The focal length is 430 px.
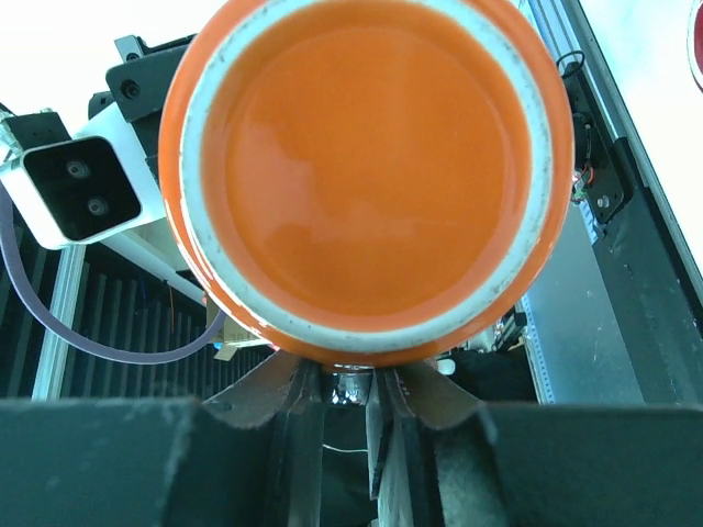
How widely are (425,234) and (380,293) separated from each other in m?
0.017

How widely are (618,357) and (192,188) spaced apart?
0.567 metres

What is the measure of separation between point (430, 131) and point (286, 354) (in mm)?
61

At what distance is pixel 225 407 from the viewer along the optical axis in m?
0.067

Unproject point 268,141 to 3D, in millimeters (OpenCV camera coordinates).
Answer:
(-19, -29, 98)

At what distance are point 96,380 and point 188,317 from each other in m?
0.887

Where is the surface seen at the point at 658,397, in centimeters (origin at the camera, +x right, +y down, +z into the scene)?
(31.8, 13.4, 44.1)

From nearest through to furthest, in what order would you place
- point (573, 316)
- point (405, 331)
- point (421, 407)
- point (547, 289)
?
point (421, 407) → point (405, 331) → point (573, 316) → point (547, 289)

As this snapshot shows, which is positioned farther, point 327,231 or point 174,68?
point 174,68

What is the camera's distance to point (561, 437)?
0.031m

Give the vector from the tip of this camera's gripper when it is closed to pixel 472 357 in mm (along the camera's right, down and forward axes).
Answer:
(330, 224, 1021)

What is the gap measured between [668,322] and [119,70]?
484 mm

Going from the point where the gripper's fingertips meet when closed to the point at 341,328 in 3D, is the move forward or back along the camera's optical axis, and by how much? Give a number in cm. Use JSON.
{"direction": "back", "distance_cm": 5.4}

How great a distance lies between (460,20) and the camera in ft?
0.285

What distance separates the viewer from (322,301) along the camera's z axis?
0.326 feet

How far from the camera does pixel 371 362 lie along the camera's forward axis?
9.6 cm

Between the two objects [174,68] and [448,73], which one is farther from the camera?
[174,68]

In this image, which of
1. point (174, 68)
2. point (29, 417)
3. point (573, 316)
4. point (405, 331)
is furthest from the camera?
point (573, 316)

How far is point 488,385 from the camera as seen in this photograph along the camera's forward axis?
111.3cm

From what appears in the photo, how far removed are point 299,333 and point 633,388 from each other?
0.537m

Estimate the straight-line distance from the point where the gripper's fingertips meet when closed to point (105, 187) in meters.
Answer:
0.135

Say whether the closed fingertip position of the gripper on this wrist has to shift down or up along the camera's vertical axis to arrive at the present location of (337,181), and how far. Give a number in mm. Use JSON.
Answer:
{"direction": "up", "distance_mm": 38}

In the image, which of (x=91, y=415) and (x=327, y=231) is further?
(x=327, y=231)

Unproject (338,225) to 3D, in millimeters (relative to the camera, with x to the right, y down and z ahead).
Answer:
(-3, -10, 101)

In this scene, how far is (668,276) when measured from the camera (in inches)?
15.85

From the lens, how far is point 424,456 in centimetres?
4.7

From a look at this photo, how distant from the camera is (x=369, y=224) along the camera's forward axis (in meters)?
0.101
